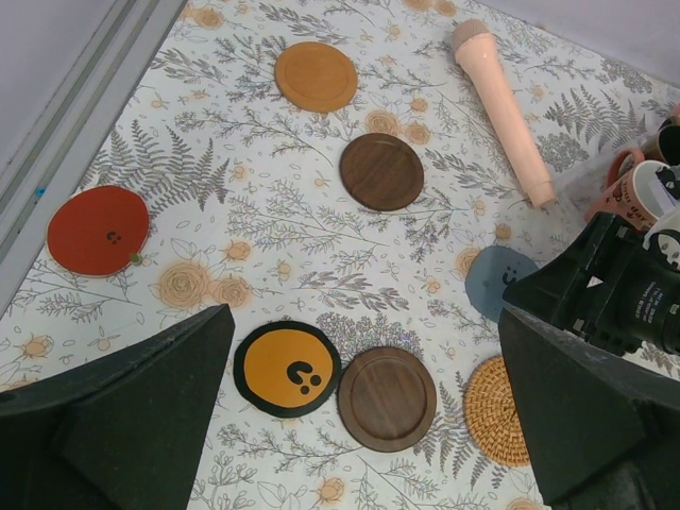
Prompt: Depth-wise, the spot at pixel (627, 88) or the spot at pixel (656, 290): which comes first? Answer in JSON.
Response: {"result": "spot at pixel (656, 290)"}

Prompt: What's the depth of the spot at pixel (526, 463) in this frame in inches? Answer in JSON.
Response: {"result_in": 16}

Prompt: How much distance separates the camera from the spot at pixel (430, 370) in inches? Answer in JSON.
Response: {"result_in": 16}

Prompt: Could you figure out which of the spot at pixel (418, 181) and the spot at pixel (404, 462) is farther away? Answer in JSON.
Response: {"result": "spot at pixel (418, 181)"}

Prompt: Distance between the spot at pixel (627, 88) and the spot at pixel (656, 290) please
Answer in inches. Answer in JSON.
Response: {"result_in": 16}

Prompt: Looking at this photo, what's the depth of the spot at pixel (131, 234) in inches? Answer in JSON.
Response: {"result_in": 16}

